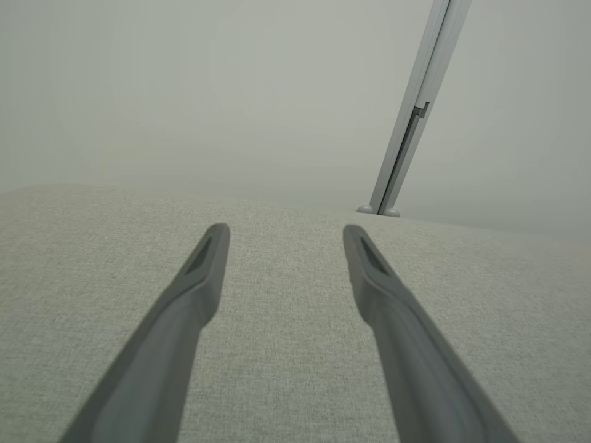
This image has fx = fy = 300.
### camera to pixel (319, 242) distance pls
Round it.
about 0.35 m

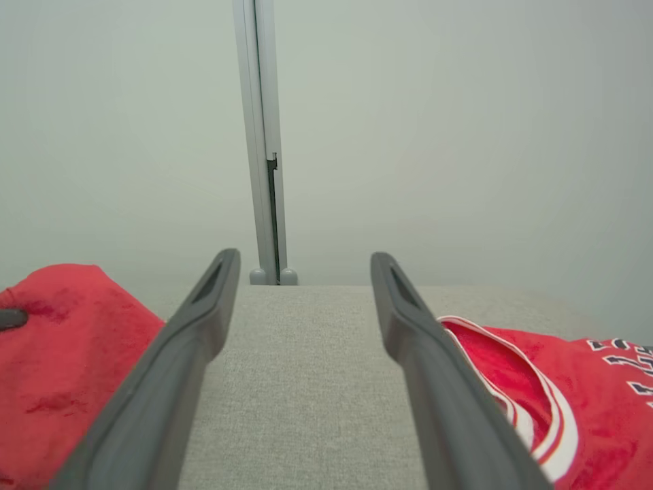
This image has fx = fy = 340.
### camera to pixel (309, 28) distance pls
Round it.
about 0.56 m

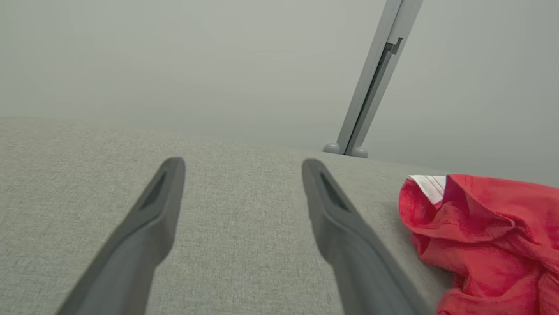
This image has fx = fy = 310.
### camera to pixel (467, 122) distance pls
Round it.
about 0.77 m

